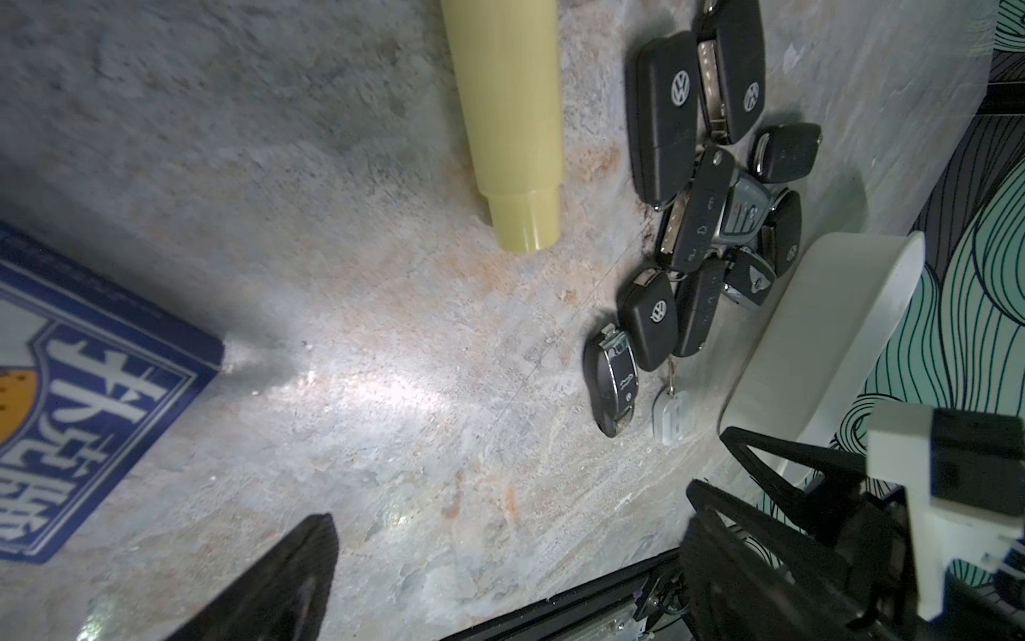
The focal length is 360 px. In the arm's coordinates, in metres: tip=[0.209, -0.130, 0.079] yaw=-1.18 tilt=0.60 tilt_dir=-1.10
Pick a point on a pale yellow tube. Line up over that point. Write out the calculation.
Pale yellow tube: pixel (503, 34)
Where the gripper would land: (409, 393)
Error right in the picture ≈ 0.026 m
Error up in the picture ≈ 0.111 m
Picture right, in the arm's axes = (cos(yaw), sin(yaw)) = (cos(-1.18), sin(-1.18)) = (0.381, -0.925)
Picture up, in the arm's axes = (-sin(yaw), cos(yaw)) = (0.925, 0.381)
Move = error right × picture right + error up × picture up = 0.026 × (0.381, -0.925) + 0.111 × (0.925, 0.381) = (0.113, 0.018) m
New position = tip + move = (0.209, -0.130) + (0.113, 0.018) = (0.322, -0.112) m
Distance to move = √(0.113² + 0.018²) = 0.114 m
Lined up before the move (within 0.02 m)? 0.114 ≥ 0.02, so no
